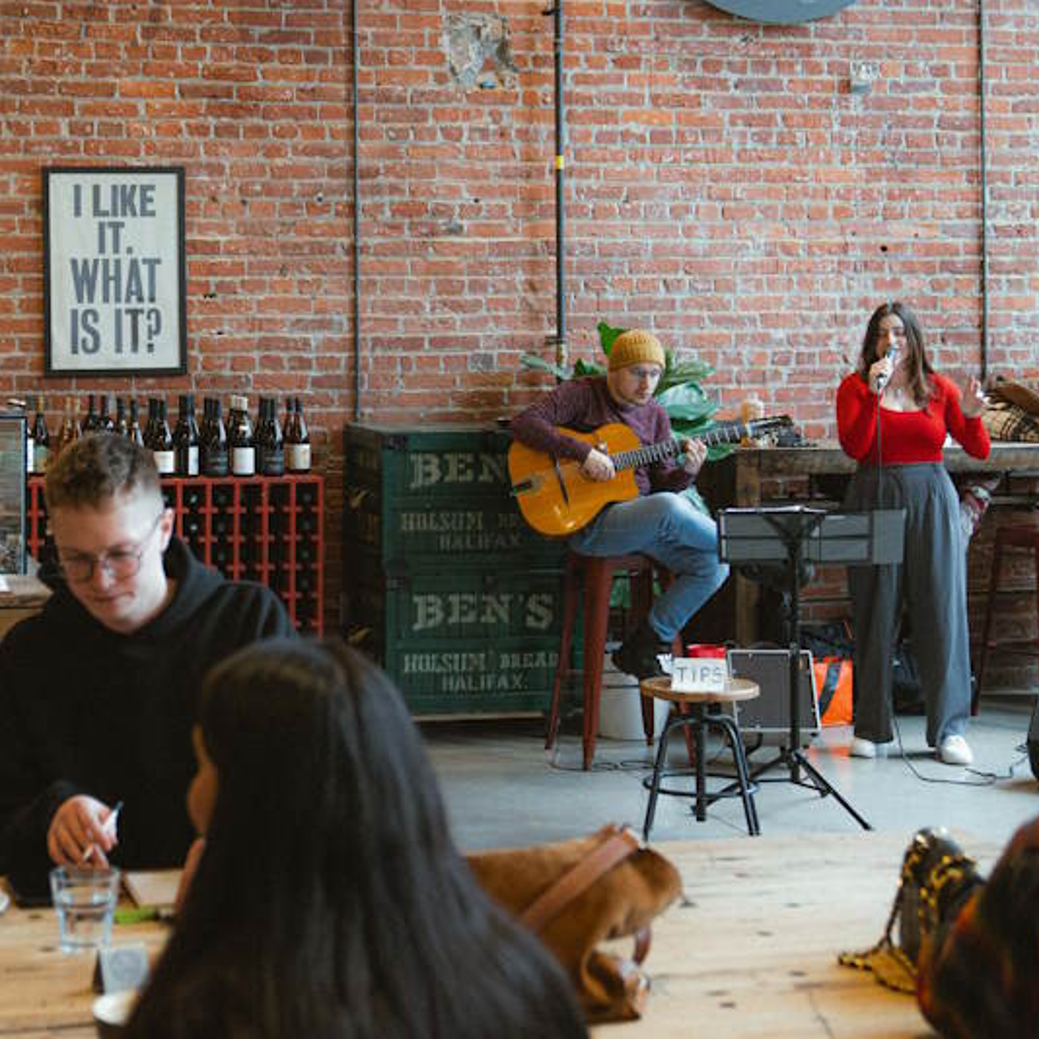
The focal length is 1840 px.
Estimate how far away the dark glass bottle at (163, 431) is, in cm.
746.1
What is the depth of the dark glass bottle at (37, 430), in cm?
743.0
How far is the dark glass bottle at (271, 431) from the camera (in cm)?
759.4
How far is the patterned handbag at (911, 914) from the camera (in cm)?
221.9
